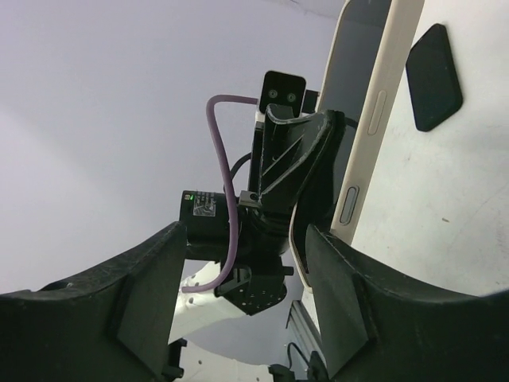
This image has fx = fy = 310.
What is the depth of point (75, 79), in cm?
69.1
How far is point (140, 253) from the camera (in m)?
0.100
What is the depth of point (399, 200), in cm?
49.0
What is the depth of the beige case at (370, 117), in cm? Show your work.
Physical size: about 1.0 cm
Opposite edges: (361, 114), (386, 122)
Size in pixels = sqrt((386 - 361)^2 + (122 - 114)^2) = 26 px
Depth = focal length * physical size / size in pixels = 310 * 1.0 / 26 = 11.9 cm
